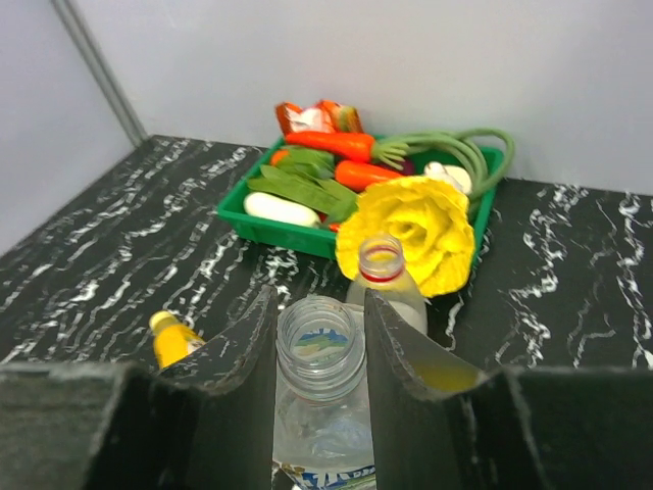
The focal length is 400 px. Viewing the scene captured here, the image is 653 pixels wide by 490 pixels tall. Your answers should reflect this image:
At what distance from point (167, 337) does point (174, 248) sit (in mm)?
219

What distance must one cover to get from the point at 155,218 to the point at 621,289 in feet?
2.308

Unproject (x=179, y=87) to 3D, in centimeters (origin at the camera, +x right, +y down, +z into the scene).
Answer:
(-30.2, -32.4, 79.3)

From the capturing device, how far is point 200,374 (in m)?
0.074

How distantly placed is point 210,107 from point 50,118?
1.000 ft

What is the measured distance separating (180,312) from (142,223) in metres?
0.240

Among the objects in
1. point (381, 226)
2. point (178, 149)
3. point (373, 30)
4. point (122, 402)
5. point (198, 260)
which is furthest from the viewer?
point (178, 149)

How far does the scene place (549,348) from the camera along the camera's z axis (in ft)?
1.423

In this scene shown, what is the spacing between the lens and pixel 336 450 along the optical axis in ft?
0.549

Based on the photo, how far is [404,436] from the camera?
0.074 metres

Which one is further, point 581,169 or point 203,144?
point 203,144

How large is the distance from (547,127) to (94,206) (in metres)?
0.792

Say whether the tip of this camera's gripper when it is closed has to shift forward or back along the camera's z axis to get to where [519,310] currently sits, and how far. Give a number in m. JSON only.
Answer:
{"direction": "forward", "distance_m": 0.322}

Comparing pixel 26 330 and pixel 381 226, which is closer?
pixel 381 226

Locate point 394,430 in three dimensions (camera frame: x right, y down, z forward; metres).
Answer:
(0.014, 0.039, 0.086)

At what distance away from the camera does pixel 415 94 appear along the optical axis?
605 millimetres

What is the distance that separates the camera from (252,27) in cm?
63.2

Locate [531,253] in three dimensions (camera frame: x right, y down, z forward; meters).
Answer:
(0.266, 0.006, 0.528)

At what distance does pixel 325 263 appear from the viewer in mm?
568

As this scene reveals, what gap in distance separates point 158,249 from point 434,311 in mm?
440

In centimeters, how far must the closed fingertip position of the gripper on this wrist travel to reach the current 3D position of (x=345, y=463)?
7.5

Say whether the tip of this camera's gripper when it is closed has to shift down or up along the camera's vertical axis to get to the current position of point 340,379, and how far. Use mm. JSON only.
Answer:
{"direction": "down", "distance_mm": 31}

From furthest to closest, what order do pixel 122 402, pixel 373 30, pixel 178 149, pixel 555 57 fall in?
1. pixel 178 149
2. pixel 373 30
3. pixel 555 57
4. pixel 122 402

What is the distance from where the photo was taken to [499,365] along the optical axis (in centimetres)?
42.8

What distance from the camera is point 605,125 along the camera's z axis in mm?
529

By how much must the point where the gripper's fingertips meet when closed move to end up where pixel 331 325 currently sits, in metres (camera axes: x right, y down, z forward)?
(0.002, 0.010, 0.008)

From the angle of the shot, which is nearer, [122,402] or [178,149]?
[122,402]
